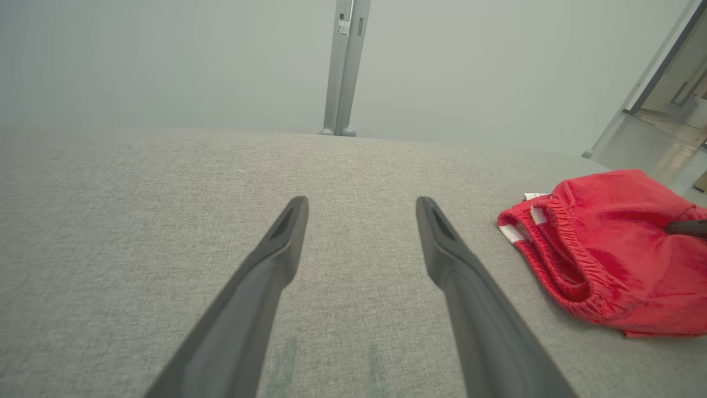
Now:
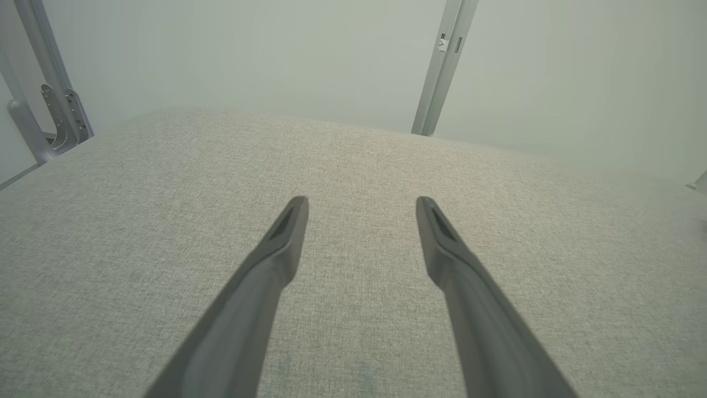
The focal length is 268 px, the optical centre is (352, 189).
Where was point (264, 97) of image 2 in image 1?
[134, 98]
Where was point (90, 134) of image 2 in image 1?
out of view
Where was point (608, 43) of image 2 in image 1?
[508, 22]
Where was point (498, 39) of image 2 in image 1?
[401, 20]
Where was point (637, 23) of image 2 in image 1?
[533, 0]
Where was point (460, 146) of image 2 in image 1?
[364, 145]
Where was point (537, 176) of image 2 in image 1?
[447, 174]
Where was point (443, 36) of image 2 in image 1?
[342, 17]
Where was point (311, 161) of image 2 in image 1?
[144, 198]
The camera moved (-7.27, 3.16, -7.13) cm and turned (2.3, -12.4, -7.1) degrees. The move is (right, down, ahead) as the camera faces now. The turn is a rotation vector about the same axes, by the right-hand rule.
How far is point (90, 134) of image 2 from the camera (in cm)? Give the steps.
In image 1: out of view, so can't triangulate
Depth ~ 77.7 cm
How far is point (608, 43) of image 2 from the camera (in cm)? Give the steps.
In image 1: (508, 22)
Lens distortion: too large to triangulate
Depth ~ 62.4 cm
